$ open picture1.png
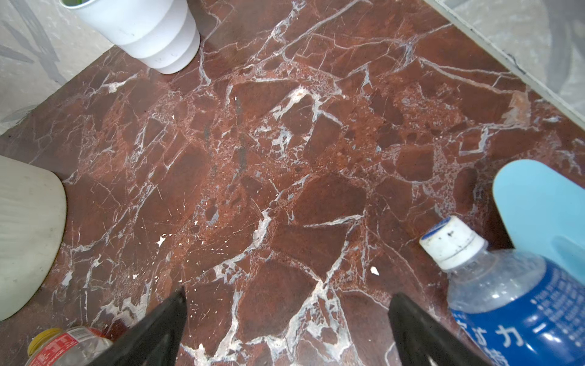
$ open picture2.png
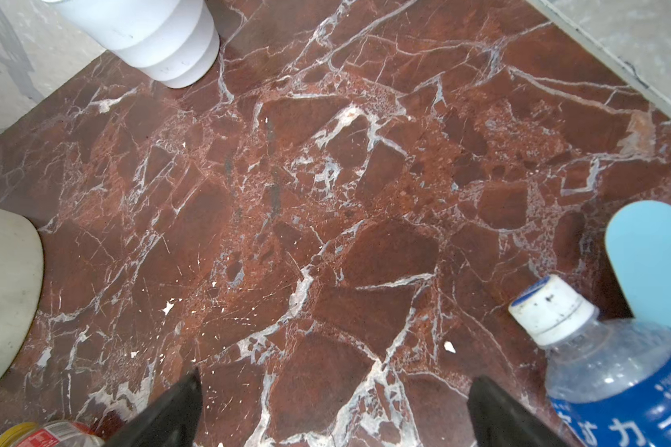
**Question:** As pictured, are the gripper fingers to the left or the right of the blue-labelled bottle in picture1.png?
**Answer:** Left.

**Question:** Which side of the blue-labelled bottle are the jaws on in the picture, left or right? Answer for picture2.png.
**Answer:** Left.

